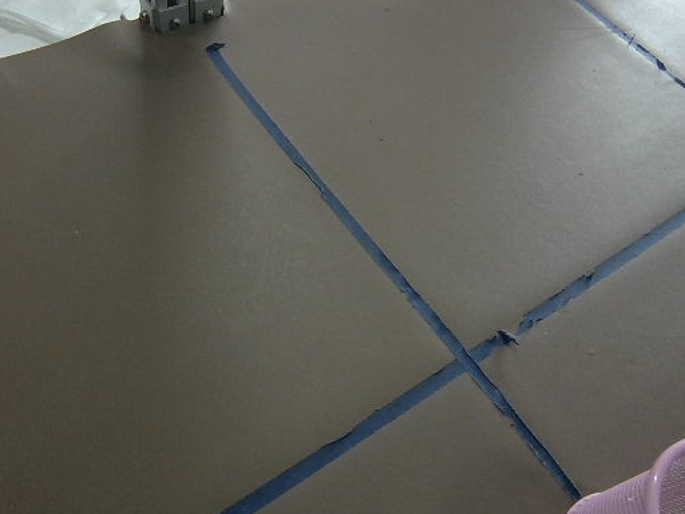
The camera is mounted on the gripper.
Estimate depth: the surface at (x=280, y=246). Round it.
0.44 m.
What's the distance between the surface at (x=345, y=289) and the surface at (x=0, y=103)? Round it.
0.30 m.
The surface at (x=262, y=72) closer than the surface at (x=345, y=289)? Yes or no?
No.
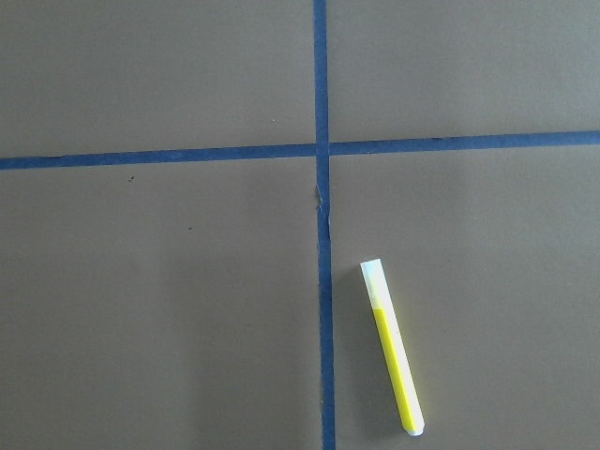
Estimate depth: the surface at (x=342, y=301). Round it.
0.34 m.
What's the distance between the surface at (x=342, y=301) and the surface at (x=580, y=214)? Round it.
0.19 m.
